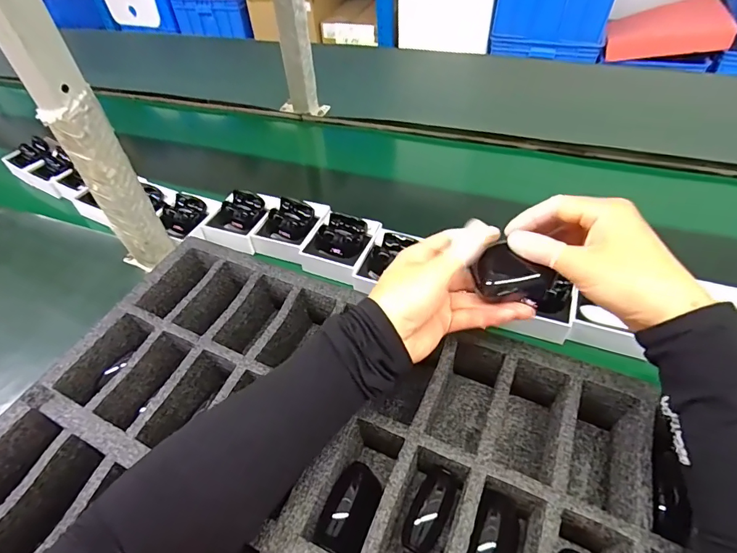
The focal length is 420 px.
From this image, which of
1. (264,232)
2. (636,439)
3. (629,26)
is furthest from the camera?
(629,26)

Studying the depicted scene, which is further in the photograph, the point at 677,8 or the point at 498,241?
the point at 677,8

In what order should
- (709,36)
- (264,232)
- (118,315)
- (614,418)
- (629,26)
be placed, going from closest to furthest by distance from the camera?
(614,418) < (118,315) < (264,232) < (709,36) < (629,26)

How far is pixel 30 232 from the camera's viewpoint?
0.650m

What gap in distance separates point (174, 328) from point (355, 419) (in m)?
0.203

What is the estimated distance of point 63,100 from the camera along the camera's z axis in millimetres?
393

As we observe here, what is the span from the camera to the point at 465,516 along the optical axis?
11.15 inches

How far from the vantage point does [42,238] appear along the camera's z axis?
63.6cm

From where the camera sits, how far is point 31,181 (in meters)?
0.740

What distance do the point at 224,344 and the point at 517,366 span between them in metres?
0.268

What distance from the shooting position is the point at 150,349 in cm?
38.9

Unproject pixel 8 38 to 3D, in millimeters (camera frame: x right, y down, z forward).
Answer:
(-310, -205, 350)

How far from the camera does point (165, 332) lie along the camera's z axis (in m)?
0.400

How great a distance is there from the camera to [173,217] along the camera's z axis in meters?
0.603

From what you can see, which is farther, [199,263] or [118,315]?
[199,263]

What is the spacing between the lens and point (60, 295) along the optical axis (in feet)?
1.866

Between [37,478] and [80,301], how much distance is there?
0.305 meters

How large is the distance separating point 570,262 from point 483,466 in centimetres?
15.3

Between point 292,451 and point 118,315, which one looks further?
point 118,315

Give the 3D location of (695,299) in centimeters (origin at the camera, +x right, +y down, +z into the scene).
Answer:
(18.5, 1.3, 25.1)

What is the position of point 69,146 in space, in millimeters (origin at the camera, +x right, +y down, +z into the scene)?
(-314, -136, 428)

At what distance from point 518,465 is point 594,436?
0.241 feet

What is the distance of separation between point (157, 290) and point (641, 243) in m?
0.432
